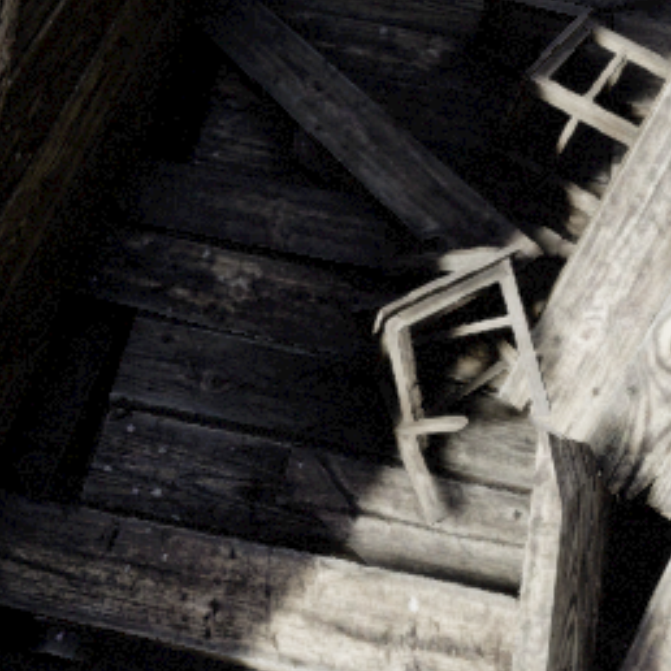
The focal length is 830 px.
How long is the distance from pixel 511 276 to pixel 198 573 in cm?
153

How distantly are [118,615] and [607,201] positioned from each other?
2.33m

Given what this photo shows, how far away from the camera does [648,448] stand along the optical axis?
3.02 meters

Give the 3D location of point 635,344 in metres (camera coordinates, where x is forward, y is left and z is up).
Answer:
(3.14, -1.08, -0.01)

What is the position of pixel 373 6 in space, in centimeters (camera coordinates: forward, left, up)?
(438, -20, 182)

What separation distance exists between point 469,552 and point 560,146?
5.80ft

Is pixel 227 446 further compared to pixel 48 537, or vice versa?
pixel 227 446

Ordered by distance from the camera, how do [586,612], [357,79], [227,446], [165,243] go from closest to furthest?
[586,612], [227,446], [165,243], [357,79]

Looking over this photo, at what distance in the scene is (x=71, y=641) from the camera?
9.53 ft

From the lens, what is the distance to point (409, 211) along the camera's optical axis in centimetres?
362

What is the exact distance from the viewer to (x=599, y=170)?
160 inches

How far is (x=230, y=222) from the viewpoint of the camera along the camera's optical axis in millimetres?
3626

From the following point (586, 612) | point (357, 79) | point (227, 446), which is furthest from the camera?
point (357, 79)

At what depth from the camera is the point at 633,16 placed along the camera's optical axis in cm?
452

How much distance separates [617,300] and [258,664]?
5.90 ft

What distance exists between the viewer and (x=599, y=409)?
3119 millimetres

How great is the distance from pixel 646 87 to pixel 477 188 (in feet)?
3.61

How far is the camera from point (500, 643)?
296cm

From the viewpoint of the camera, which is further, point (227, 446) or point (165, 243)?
point (165, 243)

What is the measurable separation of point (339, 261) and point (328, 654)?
1.52 m

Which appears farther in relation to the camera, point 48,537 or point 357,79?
point 357,79

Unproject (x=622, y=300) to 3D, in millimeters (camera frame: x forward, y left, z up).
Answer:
(3176, -1052, 156)

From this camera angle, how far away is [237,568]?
2993mm
